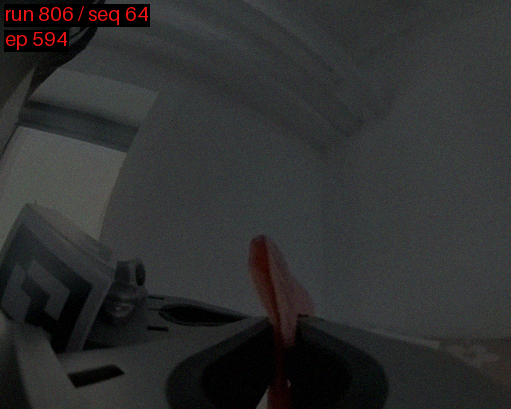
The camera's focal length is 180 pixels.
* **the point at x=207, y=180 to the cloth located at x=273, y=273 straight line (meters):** 0.740
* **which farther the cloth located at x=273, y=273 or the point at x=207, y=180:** point at x=207, y=180
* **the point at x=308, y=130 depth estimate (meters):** 1.114
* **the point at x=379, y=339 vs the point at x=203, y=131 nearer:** point at x=379, y=339
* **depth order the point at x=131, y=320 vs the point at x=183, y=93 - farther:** point at x=183, y=93
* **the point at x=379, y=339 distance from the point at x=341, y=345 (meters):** 0.018
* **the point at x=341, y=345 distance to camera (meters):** 0.055
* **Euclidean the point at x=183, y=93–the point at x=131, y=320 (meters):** 1.019
